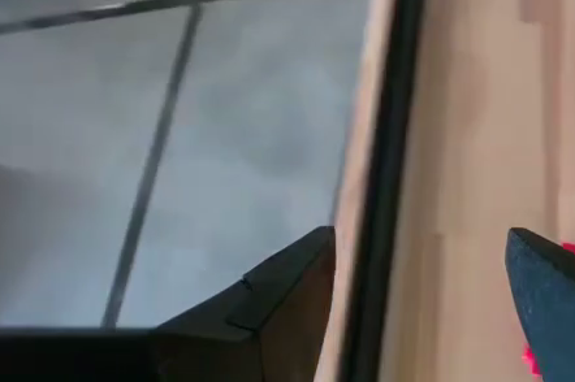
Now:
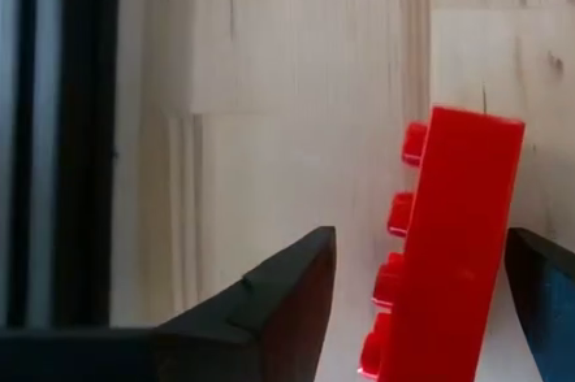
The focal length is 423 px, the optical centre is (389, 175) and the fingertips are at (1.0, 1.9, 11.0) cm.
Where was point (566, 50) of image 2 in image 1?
out of view
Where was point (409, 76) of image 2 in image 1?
[547, 222]
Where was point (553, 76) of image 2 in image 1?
out of view
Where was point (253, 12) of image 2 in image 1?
[470, 184]
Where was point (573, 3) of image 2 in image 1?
out of view
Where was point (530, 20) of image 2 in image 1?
out of view
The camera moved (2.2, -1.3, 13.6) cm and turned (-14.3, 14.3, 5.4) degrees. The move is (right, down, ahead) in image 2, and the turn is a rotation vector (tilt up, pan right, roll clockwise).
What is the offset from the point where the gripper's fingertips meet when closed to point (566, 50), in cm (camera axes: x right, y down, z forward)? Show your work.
In image 1: out of view, so can't triangulate
Estimated depth ≈ 10.9 cm
Right of the camera = (x - centre x) × depth / focal length = (566 - 389) × 10.9 / 423 = 4.6 cm
Down from the camera = (y - centre y) × depth / focal length = (50 - 175) × 10.9 / 423 = -3.2 cm
Offset = (right, down, depth) - fingertips = (4.6, -3.2, 10.9) - (1.0, 1.9, 11.0) = (3.6, -5.1, -0.1) cm
Between the fingers? no
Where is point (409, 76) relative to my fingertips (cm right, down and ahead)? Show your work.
In image 1: (547, 222)
Lens distortion: small, but the parallax is too slight for a reliable depth
Estimated depth ≈ 11.5 cm
Right of the camera = (x - centre x) × depth / focal length = (409 - 389) × 11.5 / 423 = 0.5 cm
Down from the camera = (y - centre y) × depth / focal length = (76 - 175) × 11.5 / 423 = -2.7 cm
Offset = (right, down, depth) - fingertips = (0.5, -2.7, 11.5) - (1.0, 1.9, 11.0) = (-0.5, -4.6, 0.5) cm
Between the fingers? no
